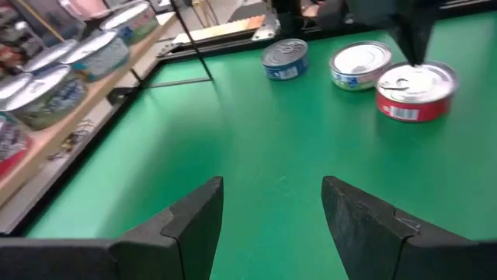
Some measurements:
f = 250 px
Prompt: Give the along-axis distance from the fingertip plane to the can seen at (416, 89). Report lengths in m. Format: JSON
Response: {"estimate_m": 0.203}

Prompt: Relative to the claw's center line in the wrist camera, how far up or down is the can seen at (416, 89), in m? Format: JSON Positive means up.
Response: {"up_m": 0.014}

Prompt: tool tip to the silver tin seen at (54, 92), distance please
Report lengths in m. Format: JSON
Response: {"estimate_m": 0.294}

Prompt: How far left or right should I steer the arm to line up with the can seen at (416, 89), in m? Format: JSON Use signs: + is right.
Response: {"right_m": 0.185}

